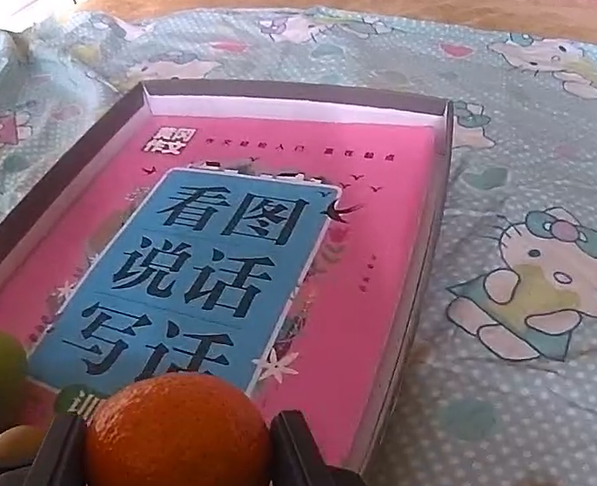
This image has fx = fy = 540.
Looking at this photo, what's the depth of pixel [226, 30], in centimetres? Around 51.1 centimetres.
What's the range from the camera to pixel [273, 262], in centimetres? Around 26.7 centimetres.
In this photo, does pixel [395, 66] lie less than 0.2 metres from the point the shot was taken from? No.
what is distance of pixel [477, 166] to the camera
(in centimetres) Around 31.9 centimetres.
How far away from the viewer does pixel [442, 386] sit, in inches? Around 8.4 inches.
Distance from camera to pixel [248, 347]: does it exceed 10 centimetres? Yes.
